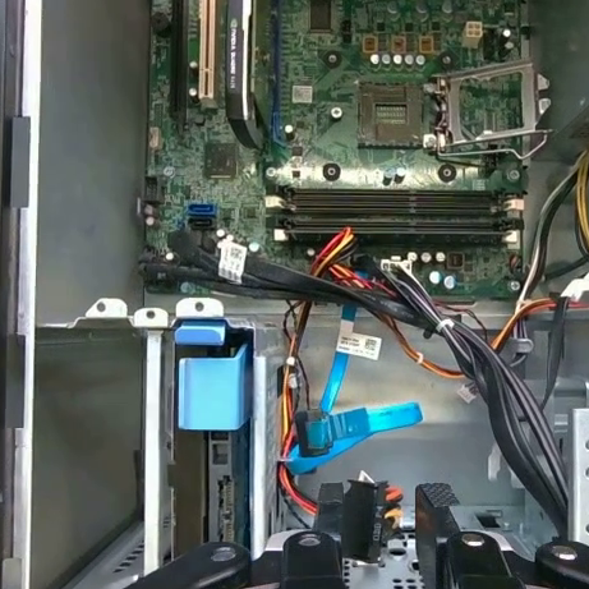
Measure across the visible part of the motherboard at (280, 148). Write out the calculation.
Actual size ≈ 22.8 cm
Edges: (149, 147), (509, 150)
Size in pixels = √((509 - 149)² + (150 - 147)²) = 360 px
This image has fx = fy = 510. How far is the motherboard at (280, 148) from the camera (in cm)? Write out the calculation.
Distance from the camera = focal length × actual size / size in pixels = 510 × 22.8 / 360 = 32.3 cm
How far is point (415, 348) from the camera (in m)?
0.337
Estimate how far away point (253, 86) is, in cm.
26.1
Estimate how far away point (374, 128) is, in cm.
32.7
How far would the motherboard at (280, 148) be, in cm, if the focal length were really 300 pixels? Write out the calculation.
Distance from the camera = focal length × actual size / size in pixels = 300 × 22.8 / 360 = 19.0 cm
